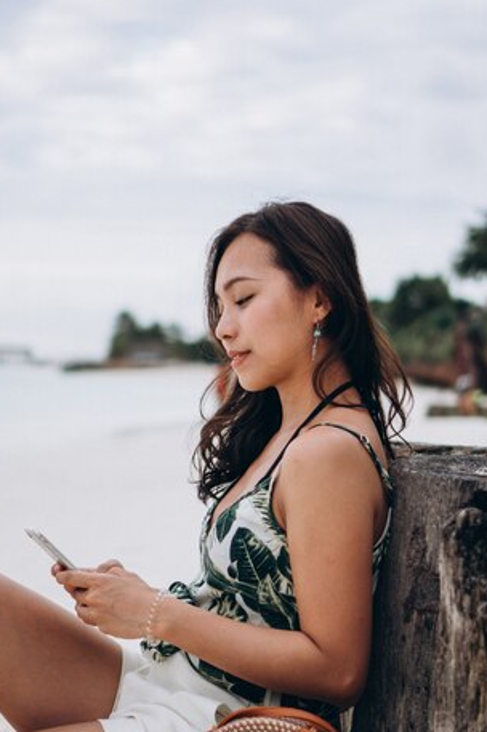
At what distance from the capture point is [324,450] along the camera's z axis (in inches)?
90.1

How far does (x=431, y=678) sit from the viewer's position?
219 centimetres

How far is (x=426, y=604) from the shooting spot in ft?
7.79

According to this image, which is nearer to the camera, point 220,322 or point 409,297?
point 220,322

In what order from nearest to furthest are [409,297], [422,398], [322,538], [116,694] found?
[322,538], [116,694], [422,398], [409,297]

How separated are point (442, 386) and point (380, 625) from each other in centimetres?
3242

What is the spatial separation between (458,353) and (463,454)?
22.5 m

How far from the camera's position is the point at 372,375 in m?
2.69

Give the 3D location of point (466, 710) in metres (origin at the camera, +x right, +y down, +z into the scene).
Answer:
(0.43, 0.67, 2.04)

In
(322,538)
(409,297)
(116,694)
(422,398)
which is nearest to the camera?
(322,538)

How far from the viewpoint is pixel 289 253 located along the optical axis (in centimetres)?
259

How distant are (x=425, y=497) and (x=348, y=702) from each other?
19.2 inches

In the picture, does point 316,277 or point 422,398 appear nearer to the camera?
point 316,277

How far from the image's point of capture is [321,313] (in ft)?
8.56

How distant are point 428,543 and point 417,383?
37.4 m

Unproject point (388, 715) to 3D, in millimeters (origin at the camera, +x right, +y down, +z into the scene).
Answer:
(341, 821, 2463)

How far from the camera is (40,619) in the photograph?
8.37ft

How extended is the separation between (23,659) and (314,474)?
87 cm

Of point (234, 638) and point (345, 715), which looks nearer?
point (234, 638)

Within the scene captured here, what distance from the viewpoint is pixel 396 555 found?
2480 millimetres

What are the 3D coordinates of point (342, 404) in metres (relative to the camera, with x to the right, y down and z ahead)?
(0.24, 0.09, 2.57)

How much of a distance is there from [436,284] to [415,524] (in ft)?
230

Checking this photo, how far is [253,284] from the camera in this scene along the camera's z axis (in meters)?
2.60
